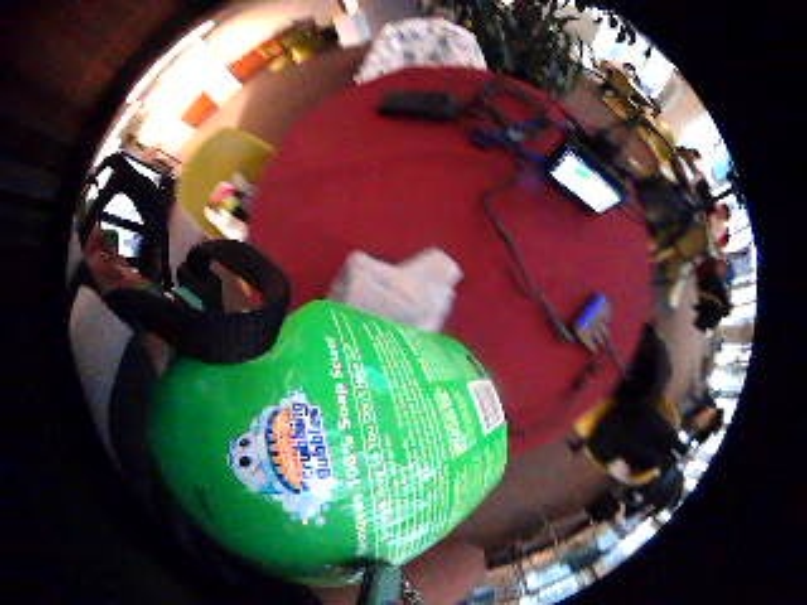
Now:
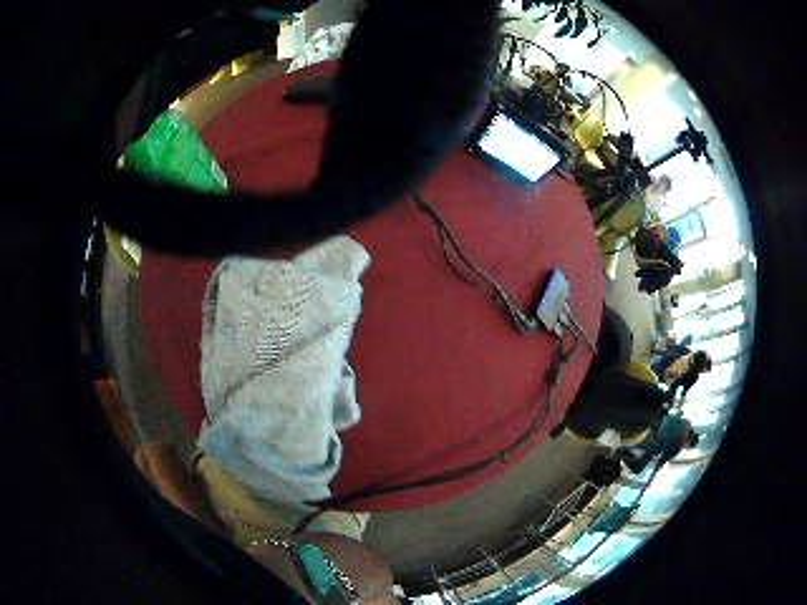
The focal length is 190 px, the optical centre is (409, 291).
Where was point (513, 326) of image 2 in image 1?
[555, 336]
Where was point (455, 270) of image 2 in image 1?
[517, 285]
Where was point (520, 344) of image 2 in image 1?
[558, 352]
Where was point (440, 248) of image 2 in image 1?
[507, 264]
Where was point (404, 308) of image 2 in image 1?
[474, 309]
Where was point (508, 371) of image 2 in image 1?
[542, 371]
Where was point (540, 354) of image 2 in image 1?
[573, 363]
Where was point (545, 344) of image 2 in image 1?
[579, 356]
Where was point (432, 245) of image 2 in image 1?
[502, 262]
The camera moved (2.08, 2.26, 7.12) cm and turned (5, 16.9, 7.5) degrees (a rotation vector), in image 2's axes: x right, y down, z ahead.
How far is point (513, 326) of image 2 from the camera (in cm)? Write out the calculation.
Same point in image 1: (555, 336)
Lens distortion: too large to triangulate
Estimated depth ≈ 21.1 cm
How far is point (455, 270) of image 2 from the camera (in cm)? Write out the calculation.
Same point in image 1: (517, 285)
Lens distortion: too large to triangulate
Estimated depth ≈ 20.3 cm
